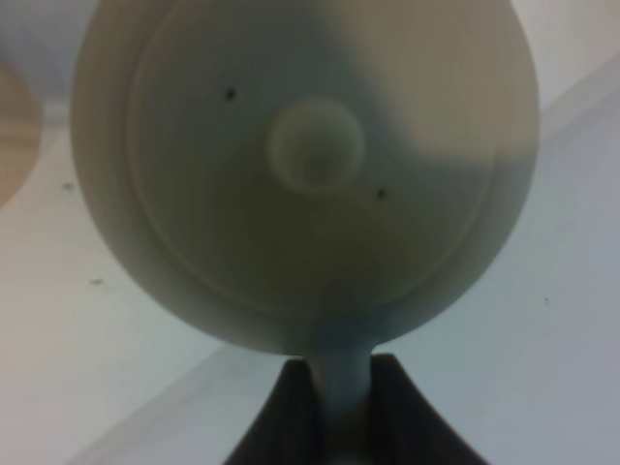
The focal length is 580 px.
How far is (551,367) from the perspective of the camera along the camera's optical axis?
437mm

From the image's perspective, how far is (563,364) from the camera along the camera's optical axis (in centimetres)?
43.7

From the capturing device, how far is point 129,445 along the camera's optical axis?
1.655 feet

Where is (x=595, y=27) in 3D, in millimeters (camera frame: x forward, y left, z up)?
(312, -152, 111)

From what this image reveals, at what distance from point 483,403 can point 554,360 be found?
0.200 ft

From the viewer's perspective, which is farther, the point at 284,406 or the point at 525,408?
the point at 525,408

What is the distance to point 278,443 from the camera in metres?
0.085

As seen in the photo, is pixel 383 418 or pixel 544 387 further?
pixel 544 387

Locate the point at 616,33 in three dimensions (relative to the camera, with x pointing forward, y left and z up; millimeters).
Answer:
(322, -169, 111)

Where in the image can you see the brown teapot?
[310,165]

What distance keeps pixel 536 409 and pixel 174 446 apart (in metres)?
0.295

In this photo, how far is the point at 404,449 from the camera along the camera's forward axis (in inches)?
3.23

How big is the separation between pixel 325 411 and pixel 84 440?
0.461 meters

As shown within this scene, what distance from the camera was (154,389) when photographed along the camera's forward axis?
0.486m

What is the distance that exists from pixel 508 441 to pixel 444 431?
0.415 metres

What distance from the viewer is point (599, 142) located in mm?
385

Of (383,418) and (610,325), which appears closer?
(383,418)

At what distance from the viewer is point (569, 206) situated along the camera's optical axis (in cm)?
40.3
